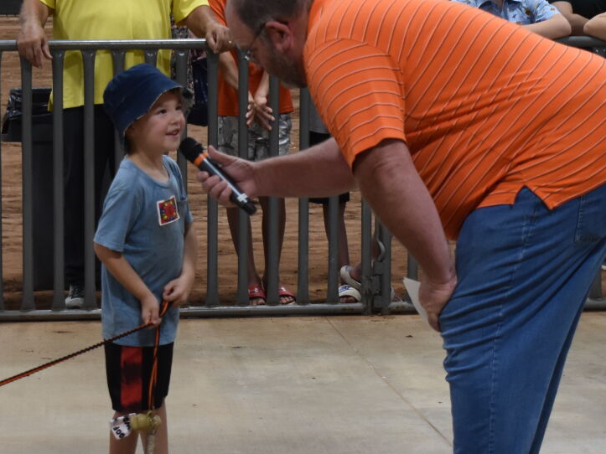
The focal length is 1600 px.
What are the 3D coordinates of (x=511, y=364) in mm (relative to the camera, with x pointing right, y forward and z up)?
(478, 3670, -316)

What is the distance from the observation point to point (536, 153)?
11.9ft

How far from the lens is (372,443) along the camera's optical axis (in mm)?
4973

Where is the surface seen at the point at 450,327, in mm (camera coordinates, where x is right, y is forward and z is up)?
(344, 3734, -234)

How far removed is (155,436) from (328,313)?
2756 mm

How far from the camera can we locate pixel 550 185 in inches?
142

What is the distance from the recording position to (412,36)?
3.61 metres

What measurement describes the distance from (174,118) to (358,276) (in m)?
3.44

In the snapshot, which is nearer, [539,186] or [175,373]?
[539,186]

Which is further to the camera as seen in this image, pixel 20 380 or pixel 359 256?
pixel 359 256

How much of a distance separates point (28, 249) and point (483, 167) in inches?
137

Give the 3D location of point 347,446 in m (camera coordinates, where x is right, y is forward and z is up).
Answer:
(0.14, 4.94, -0.68)

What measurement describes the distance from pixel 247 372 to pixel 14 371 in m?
0.86

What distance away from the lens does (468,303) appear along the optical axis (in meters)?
3.68

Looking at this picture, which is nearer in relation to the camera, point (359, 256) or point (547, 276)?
point (547, 276)

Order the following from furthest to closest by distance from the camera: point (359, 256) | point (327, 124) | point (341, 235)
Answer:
1. point (359, 256)
2. point (341, 235)
3. point (327, 124)

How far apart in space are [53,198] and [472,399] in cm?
346

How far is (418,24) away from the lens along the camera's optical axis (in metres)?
3.62

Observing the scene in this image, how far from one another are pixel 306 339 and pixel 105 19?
158 cm

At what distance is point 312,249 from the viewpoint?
9245 mm

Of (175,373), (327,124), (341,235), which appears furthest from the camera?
(341,235)

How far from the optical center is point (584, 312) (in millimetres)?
7130

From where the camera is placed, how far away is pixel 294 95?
27.2 feet
